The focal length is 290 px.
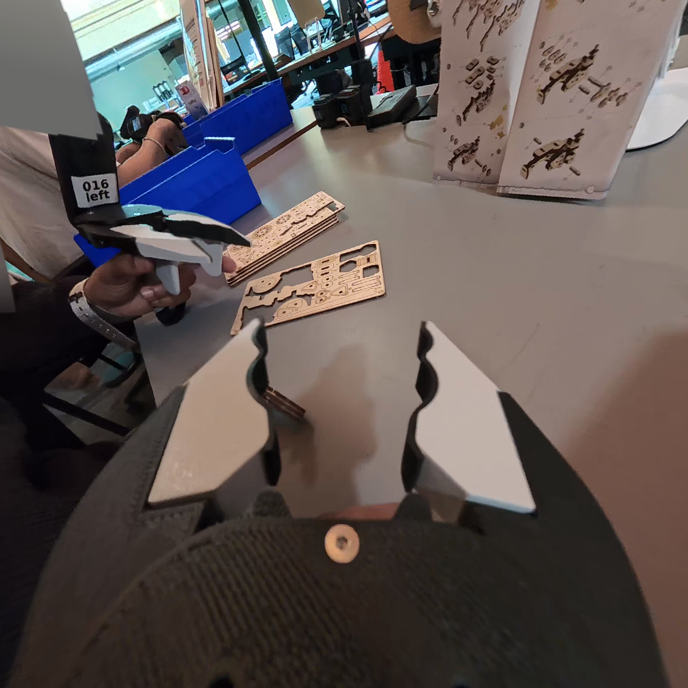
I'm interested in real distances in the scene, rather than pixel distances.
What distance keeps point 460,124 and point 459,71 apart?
4.1cm

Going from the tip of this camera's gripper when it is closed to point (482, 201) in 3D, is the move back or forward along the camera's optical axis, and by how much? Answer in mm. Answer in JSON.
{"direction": "forward", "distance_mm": 143}

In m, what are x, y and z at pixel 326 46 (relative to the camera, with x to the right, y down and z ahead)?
(-0.127, -2.165, 2.102)

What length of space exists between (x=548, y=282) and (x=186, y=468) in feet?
0.79

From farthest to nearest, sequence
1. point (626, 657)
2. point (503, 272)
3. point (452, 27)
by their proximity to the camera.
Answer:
point (452, 27)
point (503, 272)
point (626, 657)

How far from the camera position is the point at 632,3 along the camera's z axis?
0.19 metres

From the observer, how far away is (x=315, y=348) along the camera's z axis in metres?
0.25

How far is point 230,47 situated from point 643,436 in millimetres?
5793

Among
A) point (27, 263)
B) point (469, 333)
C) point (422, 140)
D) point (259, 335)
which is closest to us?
point (259, 335)

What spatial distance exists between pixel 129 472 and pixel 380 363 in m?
0.17

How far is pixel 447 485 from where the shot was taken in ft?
0.21

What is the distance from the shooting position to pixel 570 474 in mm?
65

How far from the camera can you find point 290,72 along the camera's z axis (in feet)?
8.77

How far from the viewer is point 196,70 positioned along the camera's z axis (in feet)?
3.47

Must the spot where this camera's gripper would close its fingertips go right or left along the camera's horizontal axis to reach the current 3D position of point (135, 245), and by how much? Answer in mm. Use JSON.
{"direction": "left", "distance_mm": 175}

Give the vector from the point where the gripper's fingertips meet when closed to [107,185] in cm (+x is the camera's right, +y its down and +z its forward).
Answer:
(-23.6, -14.4, 13.5)

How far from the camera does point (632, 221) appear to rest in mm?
214

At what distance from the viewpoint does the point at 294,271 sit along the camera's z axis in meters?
0.34

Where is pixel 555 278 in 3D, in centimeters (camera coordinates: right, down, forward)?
(15.2, -4.7, 20.6)

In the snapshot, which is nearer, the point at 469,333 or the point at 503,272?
the point at 469,333

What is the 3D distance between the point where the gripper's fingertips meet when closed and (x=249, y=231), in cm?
38.7

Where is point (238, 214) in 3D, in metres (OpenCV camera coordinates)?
(-0.189, -0.233, 0.518)

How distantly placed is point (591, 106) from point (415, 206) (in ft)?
0.52

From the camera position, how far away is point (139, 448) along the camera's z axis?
70mm

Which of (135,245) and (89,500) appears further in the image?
(135,245)

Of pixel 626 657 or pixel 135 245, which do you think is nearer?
pixel 626 657

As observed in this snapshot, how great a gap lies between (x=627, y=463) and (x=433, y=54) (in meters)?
2.65
